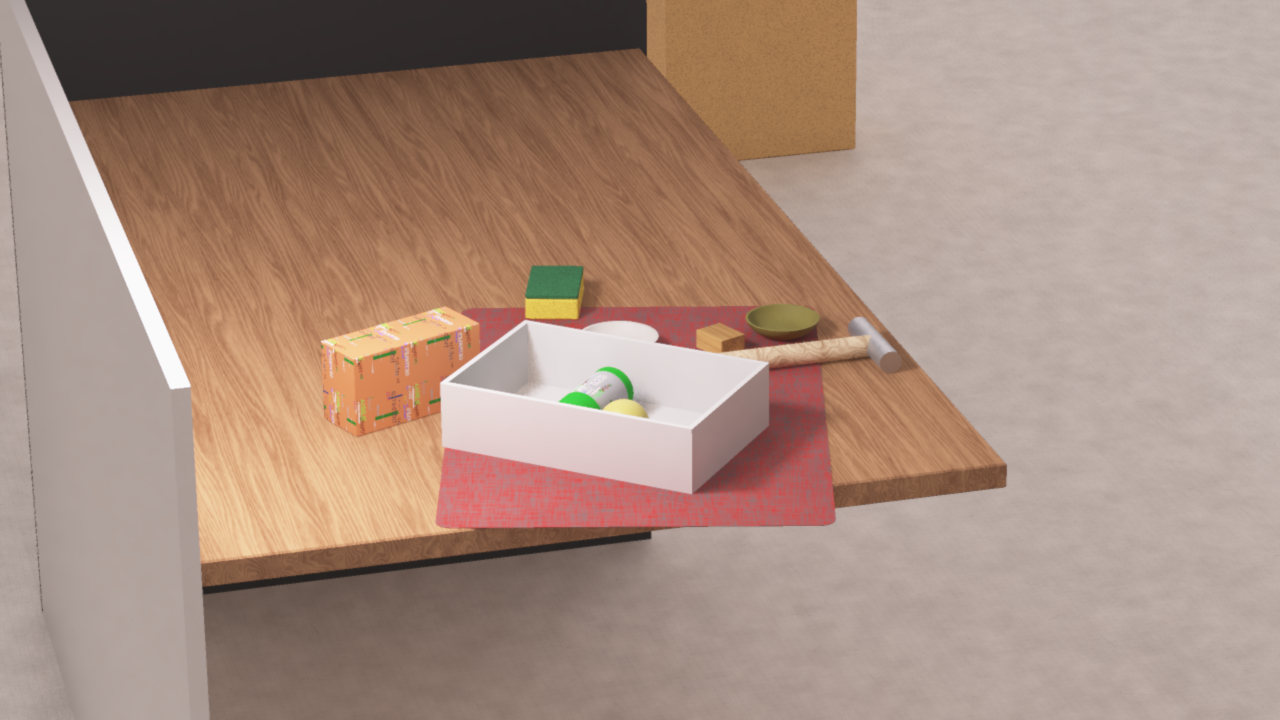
How far back from the lens is the bowl at [782, 321]? Reply in plain English. -> 4.60m.
camera to the spot at pixel [1158, 580] longer than camera to the block at [720, 339]? True or false? -> True.
hey which is further back, the spot at pixel [0, 398] or the box at [394, 369]
Reply in plain English. -> The spot at pixel [0, 398] lies farther out.
What depth would a depth sensor at the camera report for the sponge at [554, 292]? Reply in plain English. -> The camera is 4.62m from the sponge at [554, 292].
Distance of the spot at pixel [255, 220] from the lens? Reply in plain English. -> It's roughly 4.94m from the lens.
does the spot at pixel [515, 543] exceed 6m in distance from the camera
True or false? -> False.
Find the distance between the spot at pixel [637, 412] and the camera. Reply in plain English. -> 4.24m or so.
